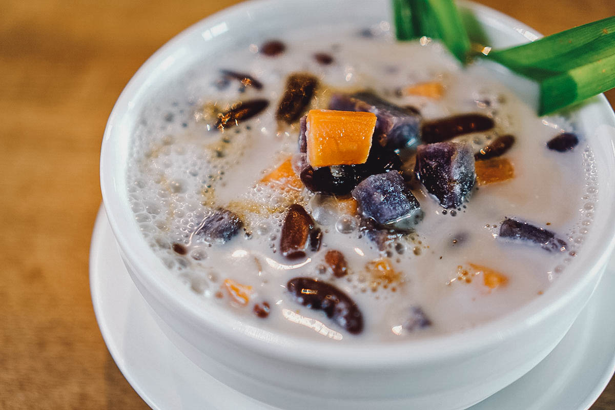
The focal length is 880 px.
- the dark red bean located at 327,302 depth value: 184 mm
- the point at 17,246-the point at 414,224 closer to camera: the point at 414,224
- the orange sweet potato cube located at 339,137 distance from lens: 199 mm
